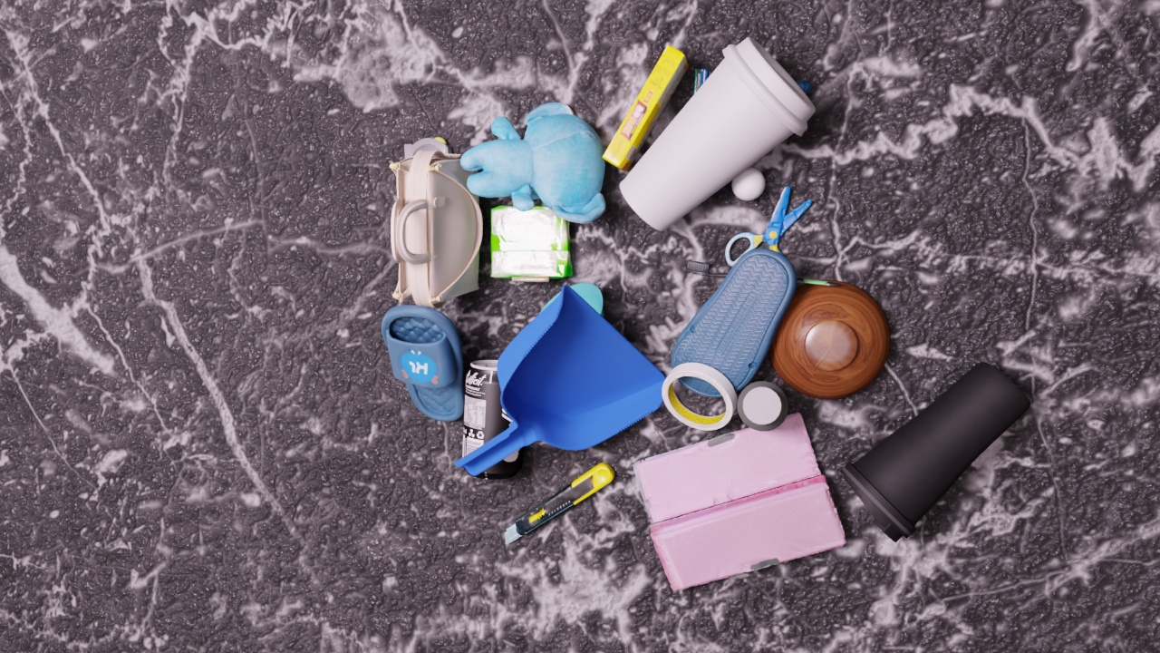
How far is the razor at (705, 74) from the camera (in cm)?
101.4
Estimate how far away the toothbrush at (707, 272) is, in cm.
102.2
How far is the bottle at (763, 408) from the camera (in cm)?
99.9
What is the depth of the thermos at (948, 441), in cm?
97.2
